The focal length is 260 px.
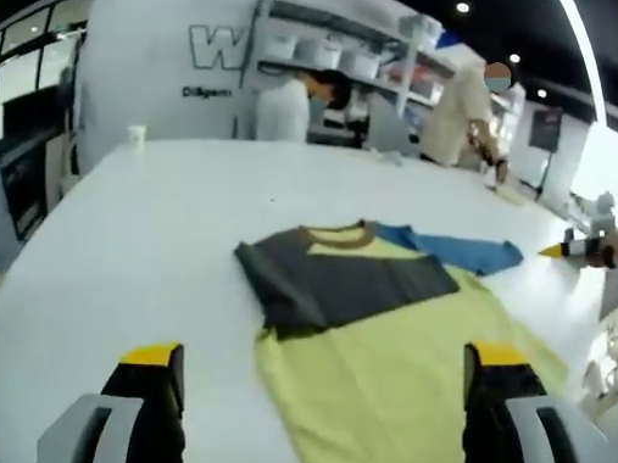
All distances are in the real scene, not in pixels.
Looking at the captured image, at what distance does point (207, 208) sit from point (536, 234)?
1.10 metres

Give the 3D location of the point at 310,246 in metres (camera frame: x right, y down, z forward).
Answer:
(0.002, 0.023, 0.384)

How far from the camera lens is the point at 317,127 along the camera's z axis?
92.06 inches

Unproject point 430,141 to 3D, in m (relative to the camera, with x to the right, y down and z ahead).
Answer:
(0.803, -0.601, 1.514)

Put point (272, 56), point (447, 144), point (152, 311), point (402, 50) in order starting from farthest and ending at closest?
point (402, 50) > point (272, 56) > point (447, 144) > point (152, 311)

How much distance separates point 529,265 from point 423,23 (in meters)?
2.89

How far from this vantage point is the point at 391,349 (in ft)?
0.79

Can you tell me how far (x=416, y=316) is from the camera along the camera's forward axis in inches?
11.34

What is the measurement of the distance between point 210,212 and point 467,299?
449 mm

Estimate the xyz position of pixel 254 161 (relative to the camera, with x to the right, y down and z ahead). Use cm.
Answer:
(-16.8, -21.3, 75.9)

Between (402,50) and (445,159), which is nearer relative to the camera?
(445,159)

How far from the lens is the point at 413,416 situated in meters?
0.17

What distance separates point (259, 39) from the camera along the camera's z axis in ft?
5.55

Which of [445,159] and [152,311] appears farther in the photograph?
[445,159]

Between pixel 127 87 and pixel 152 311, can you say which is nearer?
pixel 152 311

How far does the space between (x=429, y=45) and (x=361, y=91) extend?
1043 mm

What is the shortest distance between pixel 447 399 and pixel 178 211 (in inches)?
18.94

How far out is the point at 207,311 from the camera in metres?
0.25

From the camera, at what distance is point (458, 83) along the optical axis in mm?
1264

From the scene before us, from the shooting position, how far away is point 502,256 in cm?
47.3

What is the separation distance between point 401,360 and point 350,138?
96.11 inches

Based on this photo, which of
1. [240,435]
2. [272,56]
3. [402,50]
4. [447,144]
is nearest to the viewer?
[240,435]

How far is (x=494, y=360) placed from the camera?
64mm
